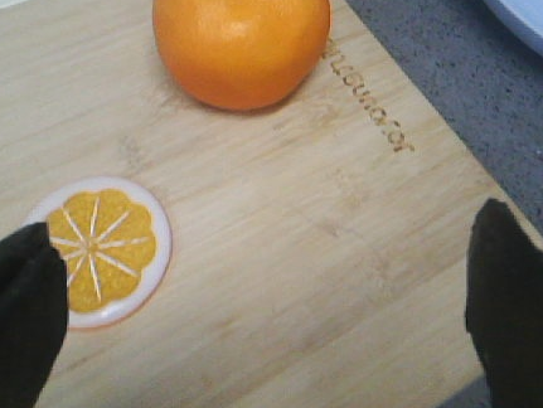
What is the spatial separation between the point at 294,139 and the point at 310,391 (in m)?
0.103

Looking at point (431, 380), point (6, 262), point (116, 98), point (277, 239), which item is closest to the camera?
point (6, 262)

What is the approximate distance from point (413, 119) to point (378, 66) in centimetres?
3.2

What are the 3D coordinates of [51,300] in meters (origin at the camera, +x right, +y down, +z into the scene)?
(-0.034, 0.015, 0.100)

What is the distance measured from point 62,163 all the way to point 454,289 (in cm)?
16.4

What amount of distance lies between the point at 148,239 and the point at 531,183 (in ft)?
0.549

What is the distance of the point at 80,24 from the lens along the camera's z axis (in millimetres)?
289

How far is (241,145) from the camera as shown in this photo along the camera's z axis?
26.5 centimetres

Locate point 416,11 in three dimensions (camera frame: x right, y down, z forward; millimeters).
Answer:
(77, -102, 319)

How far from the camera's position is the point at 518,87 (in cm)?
29.9

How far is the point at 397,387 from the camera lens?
8.83 inches

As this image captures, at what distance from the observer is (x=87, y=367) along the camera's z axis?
8.74 inches

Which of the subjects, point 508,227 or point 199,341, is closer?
point 508,227

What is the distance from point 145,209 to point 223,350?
0.062 m

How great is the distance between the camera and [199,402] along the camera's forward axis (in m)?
0.219

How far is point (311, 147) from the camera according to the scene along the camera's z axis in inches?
10.47

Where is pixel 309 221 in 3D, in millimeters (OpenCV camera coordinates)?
(15, 7, 250)

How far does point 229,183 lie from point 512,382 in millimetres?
174

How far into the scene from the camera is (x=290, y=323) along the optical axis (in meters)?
0.232

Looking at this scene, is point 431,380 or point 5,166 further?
point 5,166

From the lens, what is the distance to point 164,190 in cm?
25.3

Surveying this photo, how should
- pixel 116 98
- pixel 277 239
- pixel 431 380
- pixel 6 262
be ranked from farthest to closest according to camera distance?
1. pixel 116 98
2. pixel 277 239
3. pixel 431 380
4. pixel 6 262

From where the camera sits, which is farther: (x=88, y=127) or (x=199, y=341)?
(x=88, y=127)
